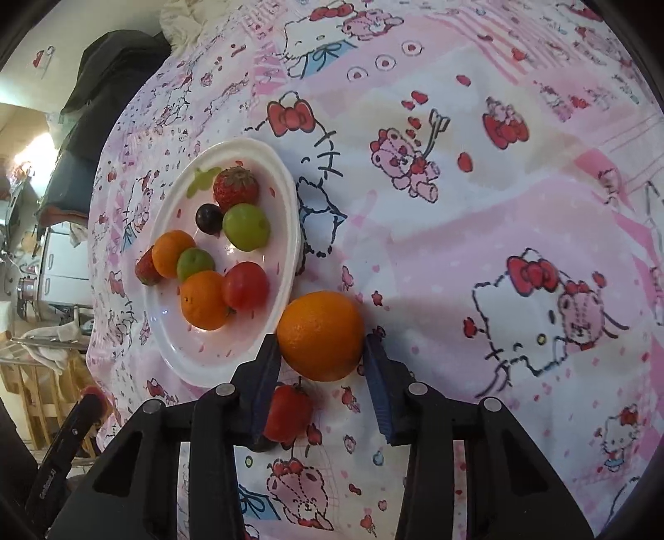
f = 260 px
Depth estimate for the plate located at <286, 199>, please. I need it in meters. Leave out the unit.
0.147
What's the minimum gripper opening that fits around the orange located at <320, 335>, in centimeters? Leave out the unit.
4.0
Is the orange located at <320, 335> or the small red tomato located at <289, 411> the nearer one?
orange
